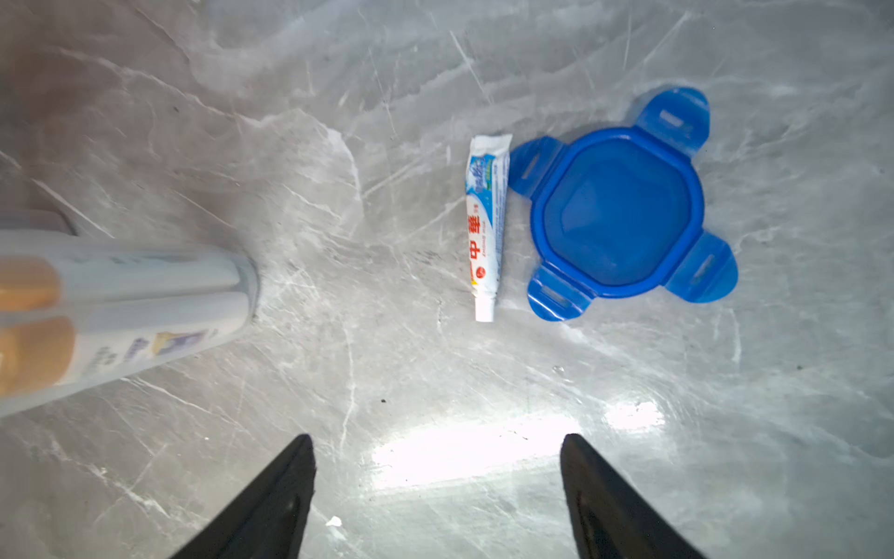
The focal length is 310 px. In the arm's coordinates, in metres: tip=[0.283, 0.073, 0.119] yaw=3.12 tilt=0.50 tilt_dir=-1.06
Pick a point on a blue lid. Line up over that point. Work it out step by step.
Blue lid: at (612, 189)
Where the gripper would land: (485, 350)
Gap right in the image: about 0.071 m
Gap up in the image: about 0.092 m
Image right, in the arm's axes = (cos(yaw), sin(yaw)) = (cos(3.12), sin(3.12)) = (-1.000, 0.022)
Image up, in the arm's axes = (-sin(yaw), cos(yaw)) = (-0.022, -1.000)
Move = gap right * image right + gap up * image up = 0.071 * (-1.000, 0.022) + 0.092 * (-0.022, -1.000) = (-0.073, -0.090) m
Goal = tip + move = (0.283, 0.073) + (-0.073, -0.090) = (0.210, -0.017) m
Distance to move = sqrt((-0.073)^2 + (-0.090)^2) = 0.116 m
Lined up to begin with (within 0.02 m)? 0.116 >= 0.02, so no
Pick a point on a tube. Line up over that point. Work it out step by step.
Tube: at (489, 150)
Where the gripper would land: (485, 350)
Gap right in the image: about 0.001 m
Gap up in the image: about 0.117 m
Image right, in the arm's axes = (cos(yaw), sin(yaw)) = (cos(3.12), sin(3.12)) = (-1.000, 0.022)
Image up, in the arm's axes = (-sin(yaw), cos(yaw)) = (-0.022, -1.000)
Move = gap right * image right + gap up * image up = 0.001 * (-1.000, 0.022) + 0.117 * (-0.022, -1.000) = (-0.004, -0.117) m
Goal = tip + move = (0.283, 0.073) + (-0.004, -0.117) = (0.279, -0.044) m
Distance to move = sqrt((-0.004)^2 + (-0.117)^2) = 0.117 m
Lined up to begin with (within 0.02 m)? 0.117 >= 0.02, so no
